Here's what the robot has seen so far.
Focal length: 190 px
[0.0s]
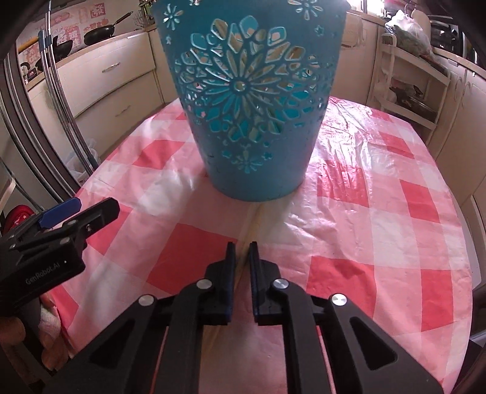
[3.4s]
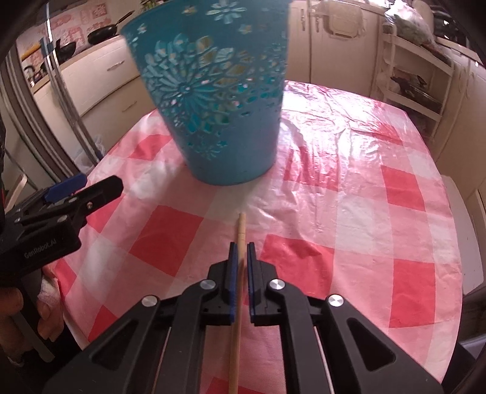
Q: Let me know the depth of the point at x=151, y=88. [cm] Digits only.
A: 10.0
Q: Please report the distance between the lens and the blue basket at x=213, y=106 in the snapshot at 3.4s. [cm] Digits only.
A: 10.5
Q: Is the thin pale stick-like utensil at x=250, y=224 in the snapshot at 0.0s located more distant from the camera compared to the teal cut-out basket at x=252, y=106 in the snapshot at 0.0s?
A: Yes
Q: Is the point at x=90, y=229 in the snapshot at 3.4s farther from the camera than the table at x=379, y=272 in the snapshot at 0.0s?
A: Yes
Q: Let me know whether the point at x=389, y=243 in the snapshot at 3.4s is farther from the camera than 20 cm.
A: No
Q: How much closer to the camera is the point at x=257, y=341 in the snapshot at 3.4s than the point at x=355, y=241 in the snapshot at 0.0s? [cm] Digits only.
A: 3.2
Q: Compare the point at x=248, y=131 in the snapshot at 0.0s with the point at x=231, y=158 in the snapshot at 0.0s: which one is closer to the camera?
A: point at x=248, y=131 in the snapshot at 0.0s
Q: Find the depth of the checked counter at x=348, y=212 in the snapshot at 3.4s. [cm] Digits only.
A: 14.0
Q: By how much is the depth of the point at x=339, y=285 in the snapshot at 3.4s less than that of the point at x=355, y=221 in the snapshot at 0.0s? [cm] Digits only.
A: 2.9
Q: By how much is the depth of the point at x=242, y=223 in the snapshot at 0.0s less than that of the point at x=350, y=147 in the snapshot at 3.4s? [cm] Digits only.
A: 4.3
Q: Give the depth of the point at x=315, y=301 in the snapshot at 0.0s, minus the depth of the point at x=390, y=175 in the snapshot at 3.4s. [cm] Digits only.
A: -8.3
